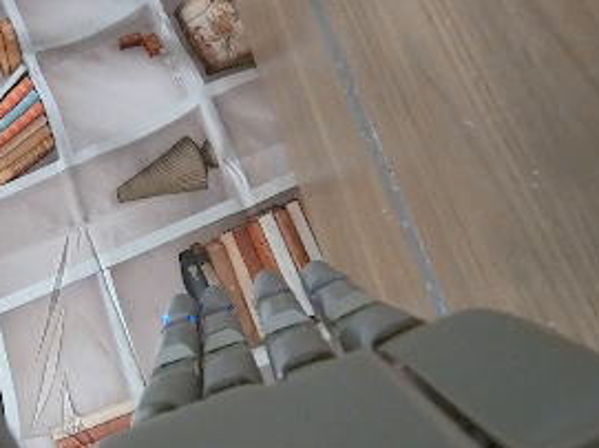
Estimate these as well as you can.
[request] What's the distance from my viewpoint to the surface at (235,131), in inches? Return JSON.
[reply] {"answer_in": 25.4}
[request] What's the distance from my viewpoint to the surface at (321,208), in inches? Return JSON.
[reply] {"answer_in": 21.2}
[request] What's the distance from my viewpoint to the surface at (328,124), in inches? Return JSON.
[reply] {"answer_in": 17.3}
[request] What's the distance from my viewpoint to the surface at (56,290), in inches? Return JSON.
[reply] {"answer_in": 22.1}
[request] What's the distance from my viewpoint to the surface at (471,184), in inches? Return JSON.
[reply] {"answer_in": 10.0}
